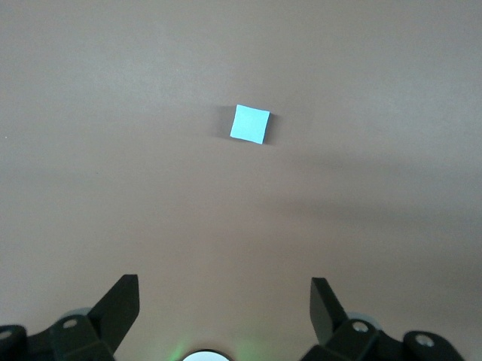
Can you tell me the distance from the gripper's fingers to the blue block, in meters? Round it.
0.39
